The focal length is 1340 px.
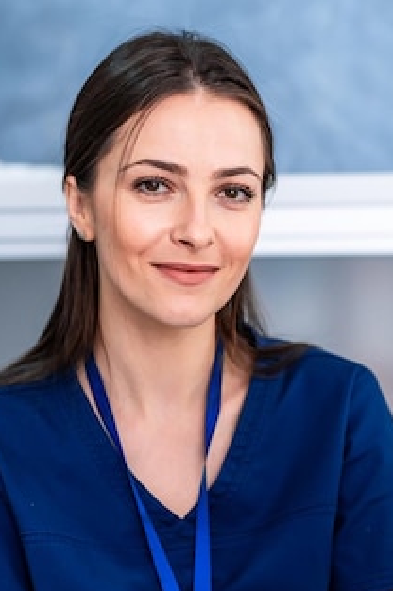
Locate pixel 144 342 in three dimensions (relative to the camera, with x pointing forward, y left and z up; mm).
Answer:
(1546, 60, -54)

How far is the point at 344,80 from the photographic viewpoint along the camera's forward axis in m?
2.29

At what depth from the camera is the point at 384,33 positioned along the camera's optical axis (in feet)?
7.53

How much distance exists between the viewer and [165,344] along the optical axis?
1542mm

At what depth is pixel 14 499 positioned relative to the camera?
1408 mm

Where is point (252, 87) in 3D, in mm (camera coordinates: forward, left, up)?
(1545, -63, 235)

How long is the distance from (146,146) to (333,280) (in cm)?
67

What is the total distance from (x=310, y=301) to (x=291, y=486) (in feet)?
2.20

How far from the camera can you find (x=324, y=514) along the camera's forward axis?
4.70 feet

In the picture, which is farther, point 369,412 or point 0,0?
point 0,0

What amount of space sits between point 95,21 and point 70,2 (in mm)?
52

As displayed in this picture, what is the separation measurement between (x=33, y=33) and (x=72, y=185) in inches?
31.0

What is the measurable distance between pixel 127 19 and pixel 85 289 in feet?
2.65

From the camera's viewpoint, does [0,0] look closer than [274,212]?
No

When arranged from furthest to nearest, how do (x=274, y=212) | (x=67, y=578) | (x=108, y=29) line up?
1. (x=108, y=29)
2. (x=274, y=212)
3. (x=67, y=578)

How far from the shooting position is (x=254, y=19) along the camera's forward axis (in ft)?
7.52

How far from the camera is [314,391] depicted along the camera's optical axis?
1.53 meters

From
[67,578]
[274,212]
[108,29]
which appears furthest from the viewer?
[108,29]

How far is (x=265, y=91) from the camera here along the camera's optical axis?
2.29 metres

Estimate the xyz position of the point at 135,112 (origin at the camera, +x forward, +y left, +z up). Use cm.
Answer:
(148, 7, 20)

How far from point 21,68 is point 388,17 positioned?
24.4 inches

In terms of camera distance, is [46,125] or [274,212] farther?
[46,125]

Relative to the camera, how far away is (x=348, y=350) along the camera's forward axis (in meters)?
2.12
